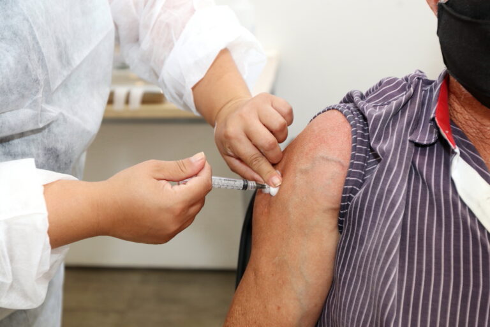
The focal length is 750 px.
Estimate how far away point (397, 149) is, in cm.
74.9
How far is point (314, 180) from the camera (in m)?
0.785
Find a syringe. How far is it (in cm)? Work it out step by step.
Location: (240, 185)
Edge pixels: (178, 182), (278, 189)
Size in the image = sqrt((278 - 178)^2 + (189 - 182)^2) = 100 px
Real size: about 11.0 cm
Depth = focal length * real size / size in the image = 750 * 11.0 / 100 = 82.5 cm
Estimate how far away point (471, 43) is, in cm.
70.9
